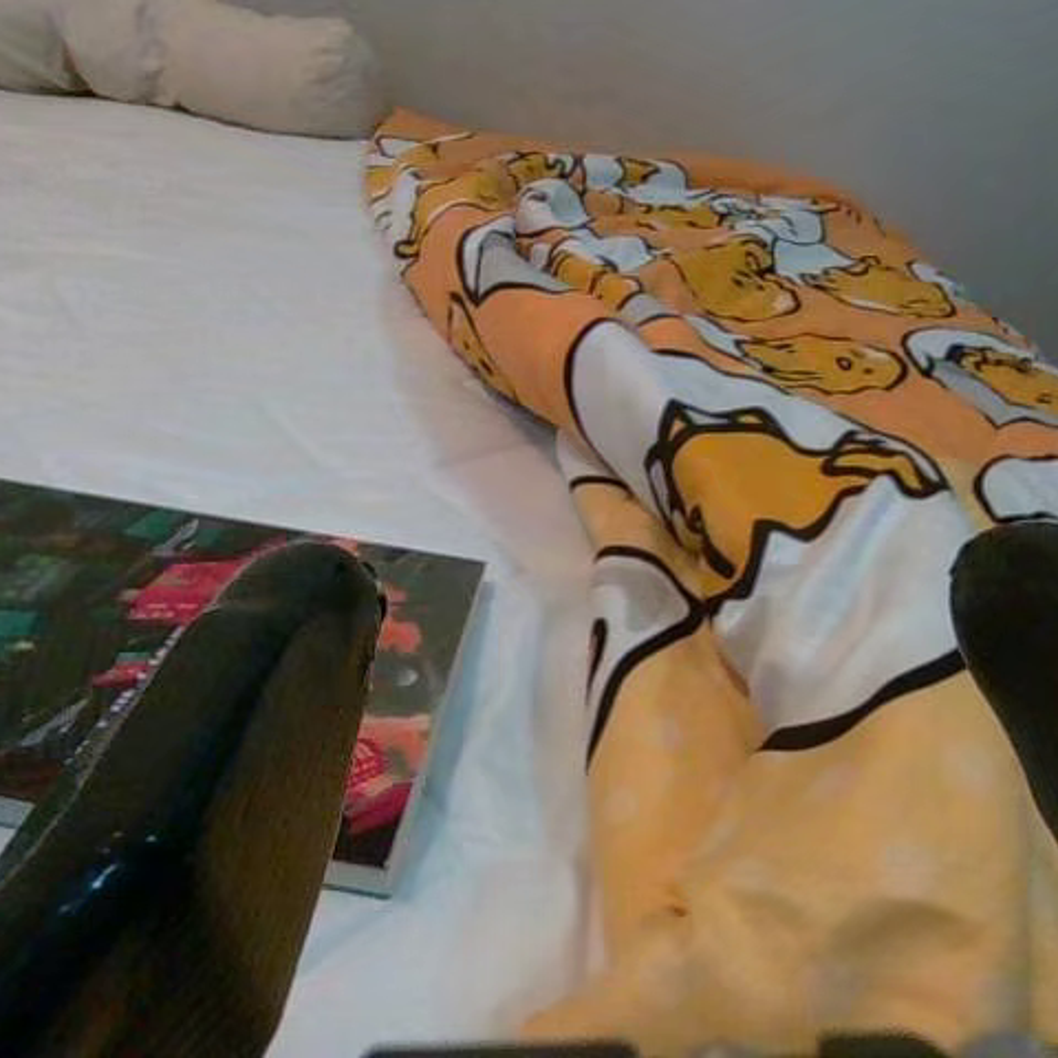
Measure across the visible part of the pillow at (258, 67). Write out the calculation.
True span ≈ 25.1 cm
Endpoints: (163, 54), (377, 84)
Apparent span = √((377 − 163)² + (84 − 54)²) = 216 px
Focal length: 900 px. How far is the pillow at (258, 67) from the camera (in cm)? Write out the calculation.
Distance from the camera = focal length × true span / apparent span = 900 × 25.1 / 216 = 104.6 cm
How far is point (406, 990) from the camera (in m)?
0.220
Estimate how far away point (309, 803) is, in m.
0.078
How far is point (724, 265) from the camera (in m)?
0.785
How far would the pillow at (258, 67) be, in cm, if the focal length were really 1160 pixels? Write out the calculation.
Distance from the camera = focal length × true span / apparent span = 1160 × 25.1 / 216 = 134.8 cm
